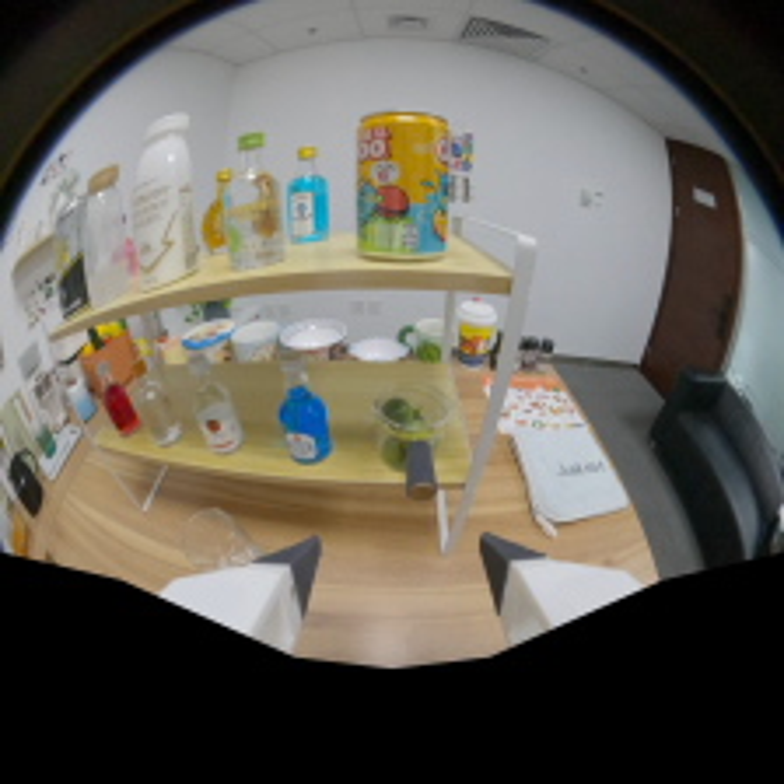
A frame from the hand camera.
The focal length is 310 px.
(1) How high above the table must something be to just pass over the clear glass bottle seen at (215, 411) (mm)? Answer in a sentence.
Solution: Measured up from the table, the highest point of the clear glass bottle seen at (215, 411) is at 252 millimetres.
